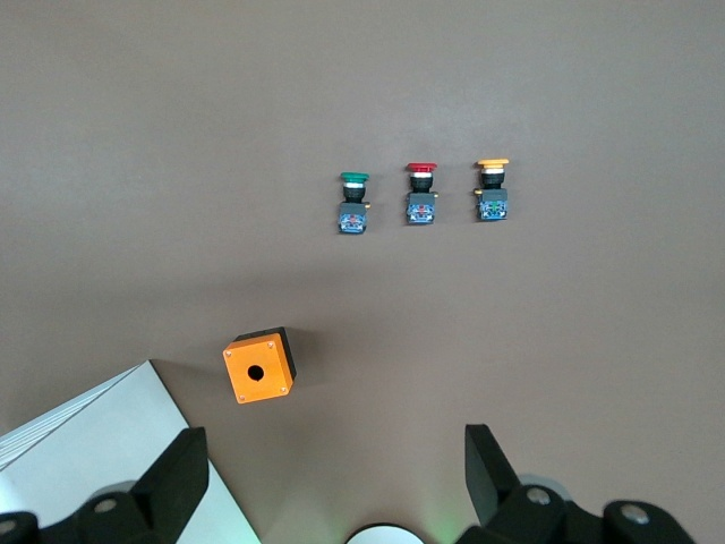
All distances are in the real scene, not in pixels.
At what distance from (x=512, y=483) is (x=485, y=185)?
0.496 meters

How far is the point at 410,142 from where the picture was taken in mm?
575

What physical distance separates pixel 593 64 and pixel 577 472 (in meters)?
0.576

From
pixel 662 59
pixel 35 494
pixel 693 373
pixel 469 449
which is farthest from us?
pixel 693 373

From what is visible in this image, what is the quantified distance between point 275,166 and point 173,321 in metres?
0.269

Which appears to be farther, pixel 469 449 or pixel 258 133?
pixel 258 133

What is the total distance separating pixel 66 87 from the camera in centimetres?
57.7

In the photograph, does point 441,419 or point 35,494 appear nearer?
point 35,494

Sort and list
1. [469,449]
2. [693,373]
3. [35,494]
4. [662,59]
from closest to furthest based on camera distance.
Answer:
[469,449], [35,494], [662,59], [693,373]

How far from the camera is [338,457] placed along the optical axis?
0.666 meters

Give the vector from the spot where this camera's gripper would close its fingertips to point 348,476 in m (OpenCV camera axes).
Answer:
(-0.015, 0.252, 0.508)

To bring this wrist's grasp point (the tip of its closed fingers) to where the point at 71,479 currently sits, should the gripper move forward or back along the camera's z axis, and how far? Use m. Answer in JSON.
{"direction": "forward", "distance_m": 0.267}

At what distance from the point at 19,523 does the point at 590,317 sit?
0.648 metres

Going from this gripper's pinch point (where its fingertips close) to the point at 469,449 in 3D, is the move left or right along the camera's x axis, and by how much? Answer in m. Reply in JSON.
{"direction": "right", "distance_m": 0.045}

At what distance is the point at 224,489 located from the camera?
0.672 metres

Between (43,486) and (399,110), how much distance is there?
0.558 meters

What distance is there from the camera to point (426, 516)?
68.1 cm

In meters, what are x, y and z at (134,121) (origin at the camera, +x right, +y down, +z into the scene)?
(-0.309, -0.204, 0.583)

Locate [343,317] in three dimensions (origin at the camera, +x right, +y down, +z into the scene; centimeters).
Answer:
(-3.0, 6.3, 62.4)

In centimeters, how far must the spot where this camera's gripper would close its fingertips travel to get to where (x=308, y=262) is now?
45.8

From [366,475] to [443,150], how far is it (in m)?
0.492

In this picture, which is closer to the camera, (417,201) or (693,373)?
(417,201)

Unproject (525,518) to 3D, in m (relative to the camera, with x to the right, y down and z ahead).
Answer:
(0.036, 0.054, 0.097)

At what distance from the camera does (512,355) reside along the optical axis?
0.626 m

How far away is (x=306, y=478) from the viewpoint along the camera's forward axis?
26.56 inches

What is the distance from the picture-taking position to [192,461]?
0.137m

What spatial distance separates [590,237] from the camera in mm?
591
